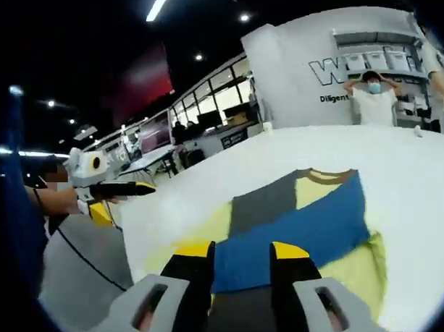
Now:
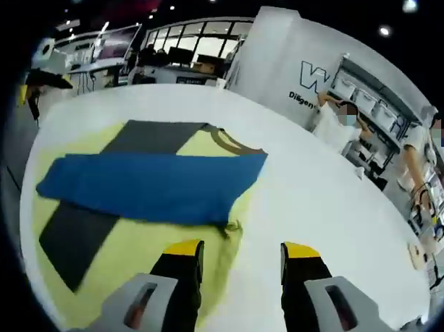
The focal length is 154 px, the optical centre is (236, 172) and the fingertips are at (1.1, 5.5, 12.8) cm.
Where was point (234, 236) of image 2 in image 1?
[378, 242]
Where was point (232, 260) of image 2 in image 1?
[384, 257]
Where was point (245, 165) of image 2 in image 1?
[350, 188]
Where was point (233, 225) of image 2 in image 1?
[374, 235]
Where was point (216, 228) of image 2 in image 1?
[363, 245]
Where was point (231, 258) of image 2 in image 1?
[383, 257]
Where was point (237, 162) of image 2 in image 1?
[344, 189]
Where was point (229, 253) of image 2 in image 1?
[381, 254]
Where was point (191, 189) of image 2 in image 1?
[331, 228]
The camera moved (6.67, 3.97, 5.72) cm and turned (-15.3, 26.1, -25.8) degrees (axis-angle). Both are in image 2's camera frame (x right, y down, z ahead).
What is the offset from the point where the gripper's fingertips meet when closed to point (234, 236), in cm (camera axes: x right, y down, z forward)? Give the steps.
Same point in image 1: (378, 242)
Lens distortion: too large to triangulate
Estimated depth ≈ 16.4 cm
Right of the camera ≈ -0.3 cm
Down from the camera ≈ 7.3 cm
Offset = (right, down, depth) − fingertips = (-0.3, 7.3, 16.4) − (1.1, 5.5, 12.8) = (-1.4, 1.8, 3.6) cm
Between the fingers? no
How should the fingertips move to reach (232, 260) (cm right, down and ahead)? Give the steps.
Same point in image 1: (384, 257)
Lens distortion: too large to triangulate
Estimated depth ≈ 13.9 cm
Right of the camera ≈ -0.4 cm
Down from the camera ≈ 8.9 cm
Offset = (right, down, depth) − fingertips = (-0.4, 8.9, 13.9) − (1.1, 5.5, 12.8) = (-1.5, 3.4, 1.1) cm
Between the fingers? no
